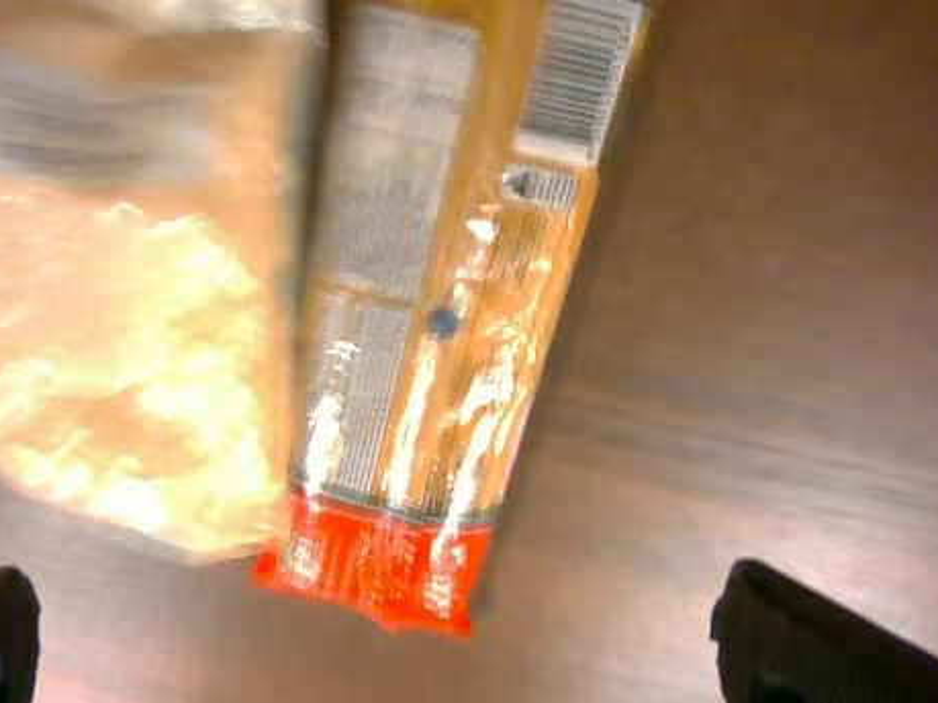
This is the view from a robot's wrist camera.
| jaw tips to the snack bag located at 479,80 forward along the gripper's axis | 13.7 centimeters |
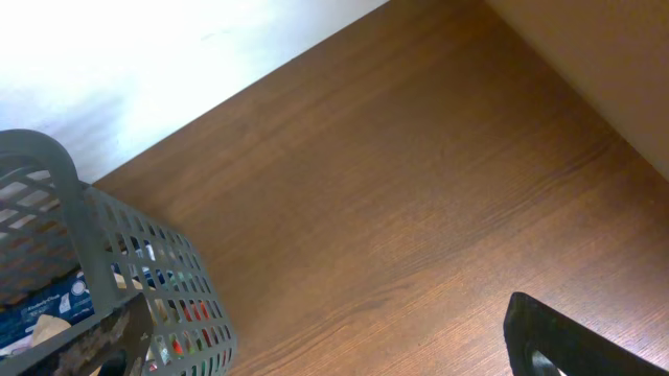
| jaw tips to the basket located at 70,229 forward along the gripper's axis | 13.9 centimeters |
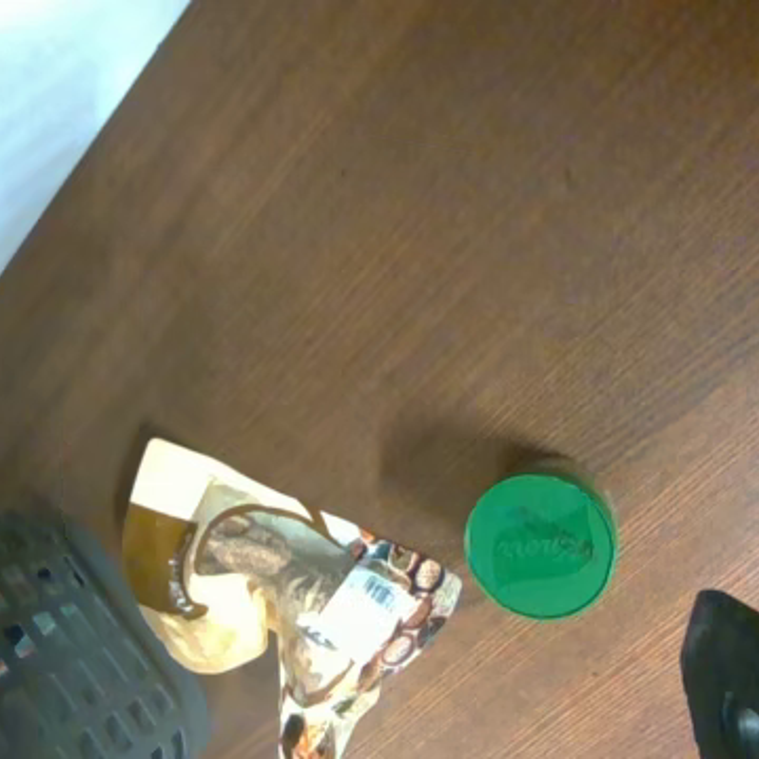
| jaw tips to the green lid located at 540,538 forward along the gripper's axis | 17.7 centimeters |
